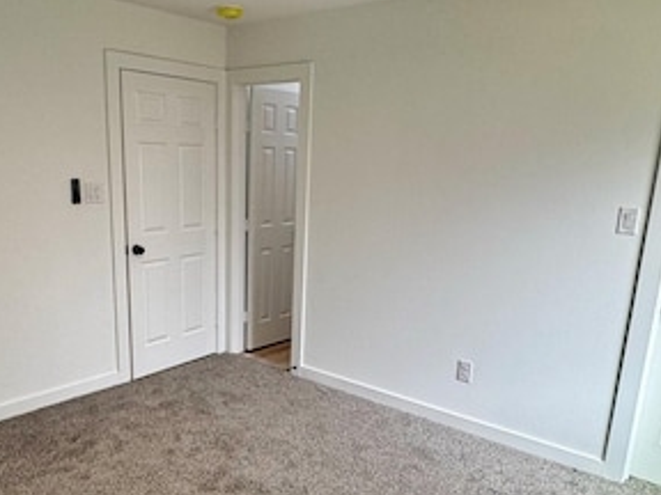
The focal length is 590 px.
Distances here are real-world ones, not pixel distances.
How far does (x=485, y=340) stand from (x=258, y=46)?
2.29 metres

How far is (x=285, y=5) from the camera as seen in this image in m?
3.45

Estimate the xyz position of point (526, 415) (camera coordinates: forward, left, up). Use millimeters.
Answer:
(3020, -984, -881)

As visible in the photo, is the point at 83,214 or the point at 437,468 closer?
the point at 437,468

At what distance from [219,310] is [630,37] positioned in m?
2.93

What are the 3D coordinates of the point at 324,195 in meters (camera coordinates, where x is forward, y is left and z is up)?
(3.64, 0.06, 0.29)

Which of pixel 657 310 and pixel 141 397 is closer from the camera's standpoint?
pixel 657 310

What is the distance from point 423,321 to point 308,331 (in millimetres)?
843

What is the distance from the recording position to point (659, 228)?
2631 millimetres

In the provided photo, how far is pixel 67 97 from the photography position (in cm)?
317

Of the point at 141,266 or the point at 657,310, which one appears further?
the point at 141,266

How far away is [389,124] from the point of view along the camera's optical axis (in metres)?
3.35

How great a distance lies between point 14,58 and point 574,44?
8.68 feet

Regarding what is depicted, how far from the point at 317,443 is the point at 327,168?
162 centimetres

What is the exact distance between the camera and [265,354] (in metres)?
4.43

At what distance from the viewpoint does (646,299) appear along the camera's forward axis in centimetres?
268

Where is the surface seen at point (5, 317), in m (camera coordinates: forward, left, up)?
(3.00, 1.77, -0.39)

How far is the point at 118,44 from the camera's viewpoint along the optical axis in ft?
11.1

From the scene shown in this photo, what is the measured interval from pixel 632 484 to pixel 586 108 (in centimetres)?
172

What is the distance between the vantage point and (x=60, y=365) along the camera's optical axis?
329 cm

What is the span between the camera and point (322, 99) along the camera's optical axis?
11.7ft
